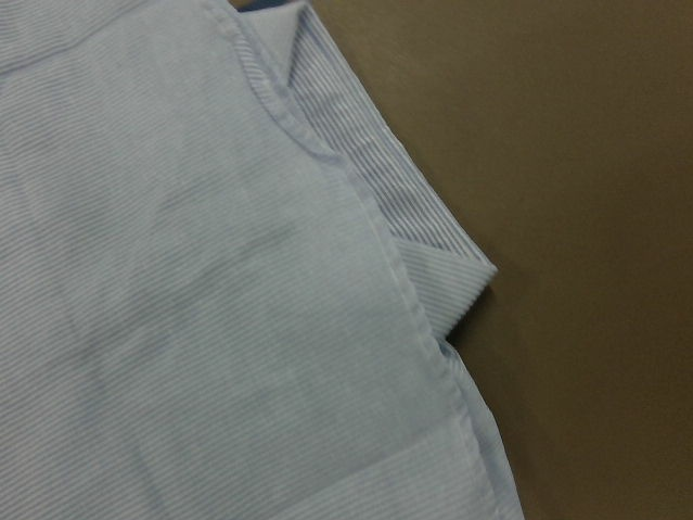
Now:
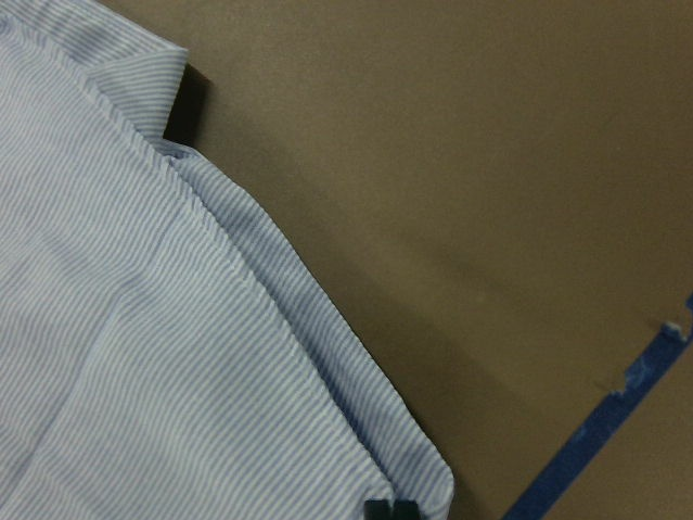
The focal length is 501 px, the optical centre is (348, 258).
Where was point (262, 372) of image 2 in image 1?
out of view
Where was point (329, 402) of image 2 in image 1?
out of view
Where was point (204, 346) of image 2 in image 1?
out of view
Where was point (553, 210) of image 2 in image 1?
out of view
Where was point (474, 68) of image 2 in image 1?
out of view
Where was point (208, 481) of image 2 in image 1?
out of view
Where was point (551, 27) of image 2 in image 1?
out of view
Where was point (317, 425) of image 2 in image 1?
out of view
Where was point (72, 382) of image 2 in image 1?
out of view
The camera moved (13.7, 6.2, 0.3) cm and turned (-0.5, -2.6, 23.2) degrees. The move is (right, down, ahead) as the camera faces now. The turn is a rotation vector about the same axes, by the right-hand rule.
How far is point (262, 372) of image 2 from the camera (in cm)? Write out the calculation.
Same point in image 1: out of view, so can't triangulate
Depth: about 16.4 cm
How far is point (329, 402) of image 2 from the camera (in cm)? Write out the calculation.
Same point in image 1: out of view, so can't triangulate
Depth: about 15.9 cm
